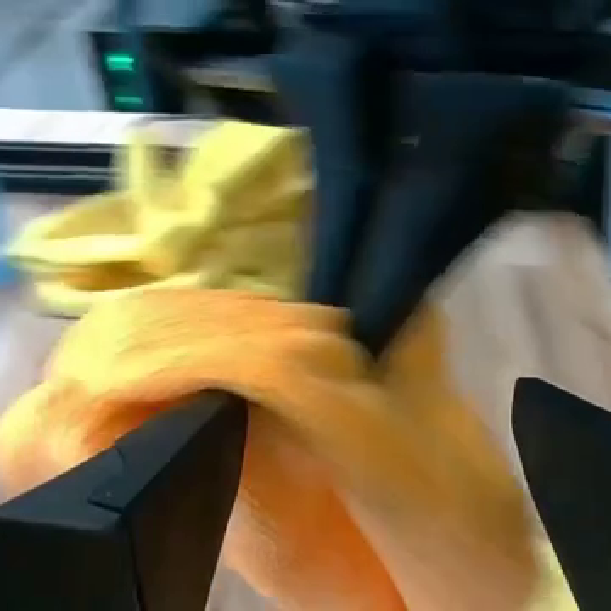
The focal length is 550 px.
fingertip-to-yellow towel located at column 199, row 223 lateral offset:
Left by 103 mm
forward reach from the gripper tips to the yellow towel located at column 199, row 223:
269 mm
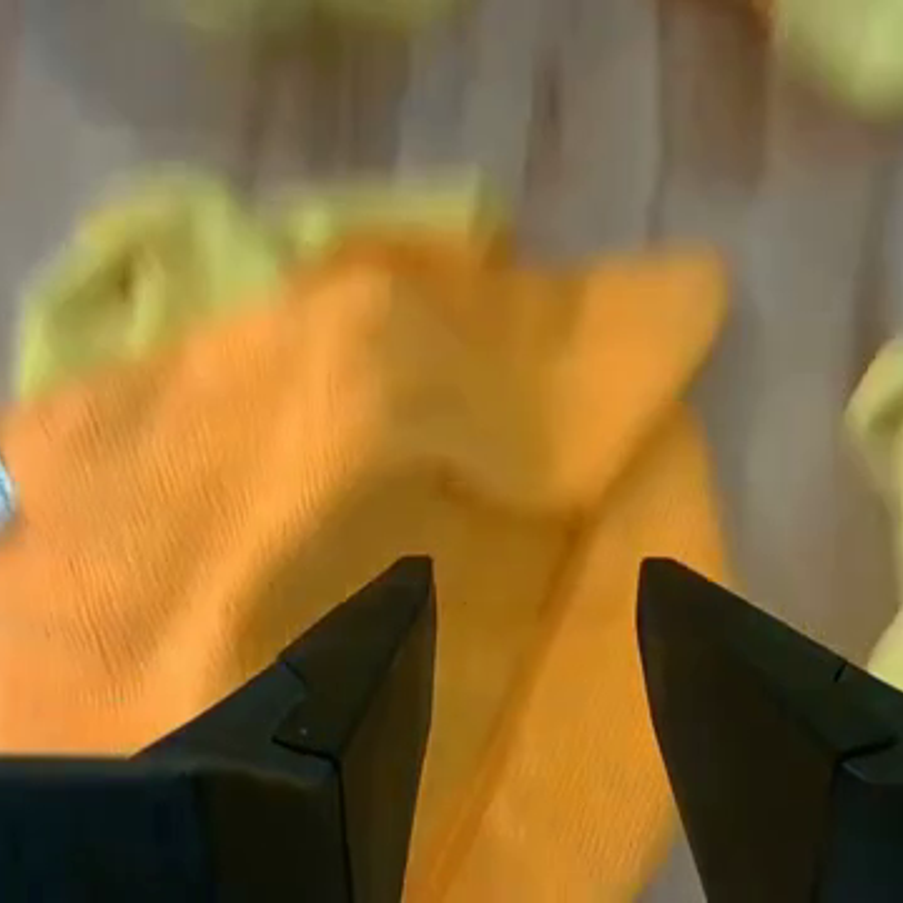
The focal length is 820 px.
fingertip-to-orange towel located at column 430, row 412 lateral offset:
Left by 21 mm
forward reach from the gripper tips to the orange towel located at column 430, row 412:
107 mm
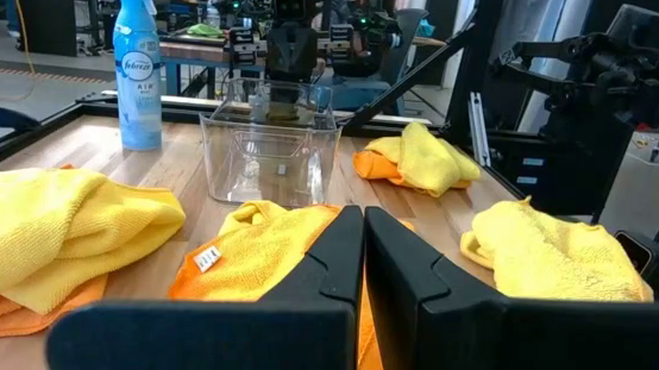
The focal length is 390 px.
fingertip-to-bright orange towel located at column 269, row 233 lateral offset:
Left by 68 mm
forward reach from the gripper tips to the bright orange towel located at column 269, row 233:
214 mm
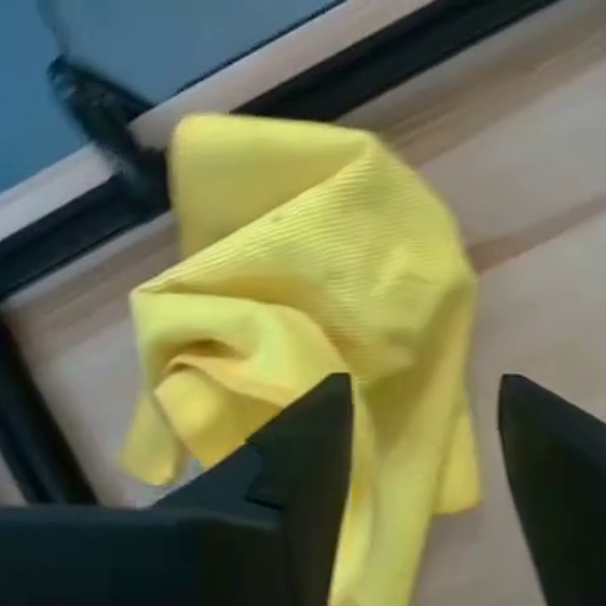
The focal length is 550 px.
fingertip-to-yellow towel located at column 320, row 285 lateral offset:
Left by 34 mm
forward reach from the gripper tips to the yellow towel:
102 mm
